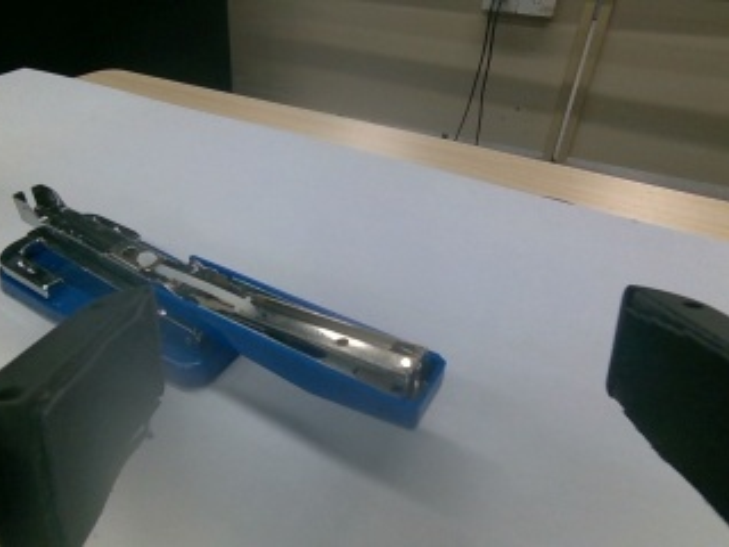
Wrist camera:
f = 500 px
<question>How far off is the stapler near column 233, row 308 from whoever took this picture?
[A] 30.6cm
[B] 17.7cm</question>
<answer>[B]</answer>
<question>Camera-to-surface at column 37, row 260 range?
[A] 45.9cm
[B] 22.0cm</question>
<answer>[B]</answer>
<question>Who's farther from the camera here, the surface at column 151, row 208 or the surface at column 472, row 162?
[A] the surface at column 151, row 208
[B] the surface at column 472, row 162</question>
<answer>[B]</answer>
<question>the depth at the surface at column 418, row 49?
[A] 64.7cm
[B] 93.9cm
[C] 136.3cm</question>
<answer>[C]</answer>
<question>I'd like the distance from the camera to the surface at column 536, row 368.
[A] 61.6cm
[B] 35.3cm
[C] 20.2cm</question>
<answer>[C]</answer>
